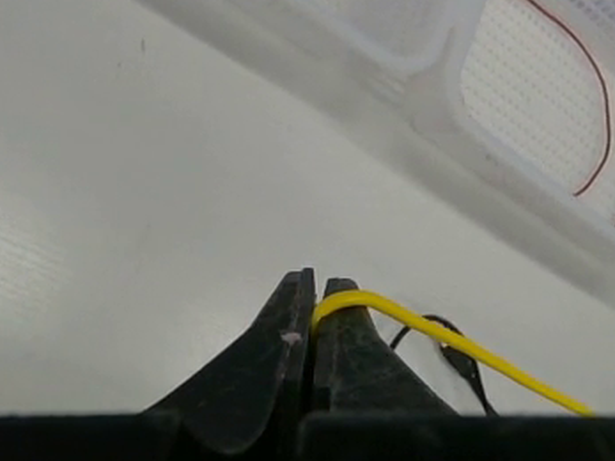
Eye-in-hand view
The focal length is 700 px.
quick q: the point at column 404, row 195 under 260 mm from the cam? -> Nope.
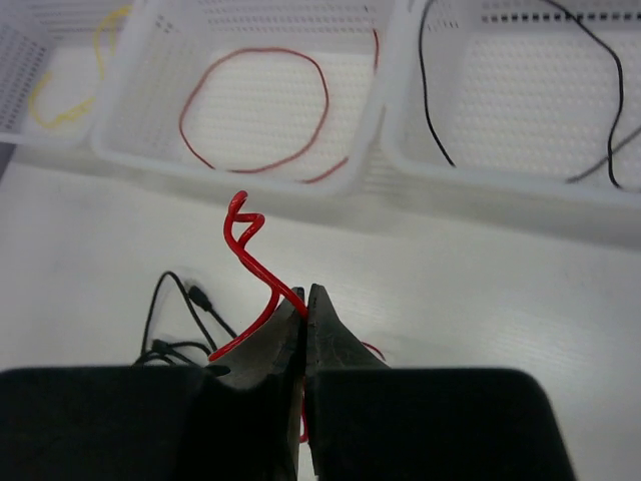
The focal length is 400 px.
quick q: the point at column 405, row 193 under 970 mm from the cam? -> Yep.
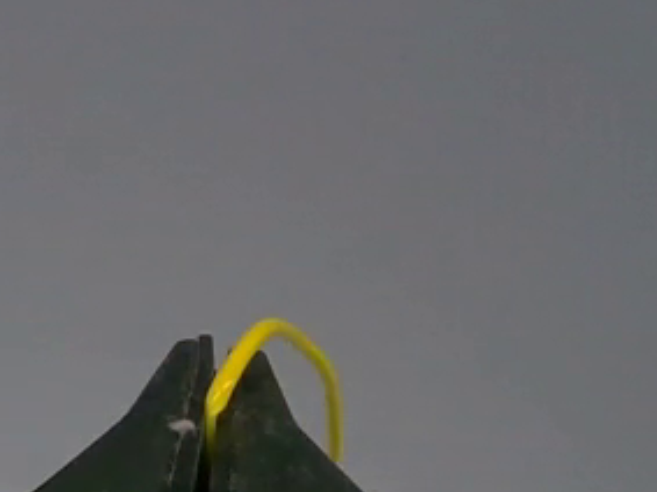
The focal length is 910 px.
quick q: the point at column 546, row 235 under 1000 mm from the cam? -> Yep.
